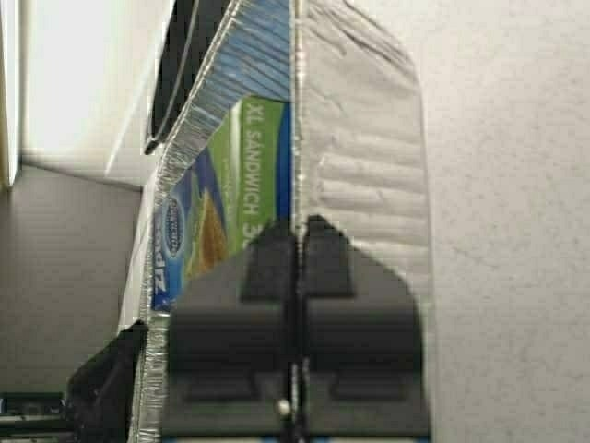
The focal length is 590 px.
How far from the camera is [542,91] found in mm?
226

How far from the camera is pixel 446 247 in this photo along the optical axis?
0.256 metres

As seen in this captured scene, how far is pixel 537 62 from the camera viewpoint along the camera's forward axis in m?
0.233

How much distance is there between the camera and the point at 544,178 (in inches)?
8.32

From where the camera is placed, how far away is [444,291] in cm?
25.2

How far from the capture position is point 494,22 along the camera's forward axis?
26.5 cm

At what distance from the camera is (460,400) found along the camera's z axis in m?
0.230

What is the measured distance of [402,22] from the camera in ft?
1.135

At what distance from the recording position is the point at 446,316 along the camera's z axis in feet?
0.810
